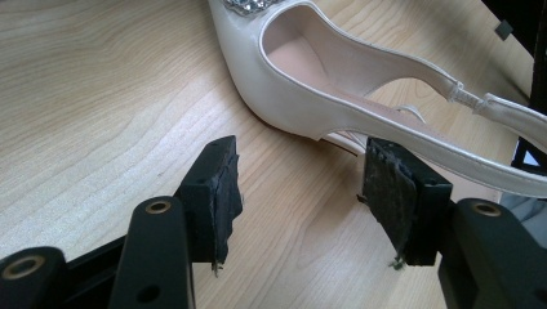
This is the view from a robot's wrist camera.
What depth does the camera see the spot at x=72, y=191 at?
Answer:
0.136 m
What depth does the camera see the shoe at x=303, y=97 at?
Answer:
0.153 m
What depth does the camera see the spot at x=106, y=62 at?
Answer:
0.164 m
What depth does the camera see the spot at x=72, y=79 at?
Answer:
0.153 m
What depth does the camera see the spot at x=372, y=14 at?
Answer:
0.287 m
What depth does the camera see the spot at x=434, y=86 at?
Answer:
0.150 m
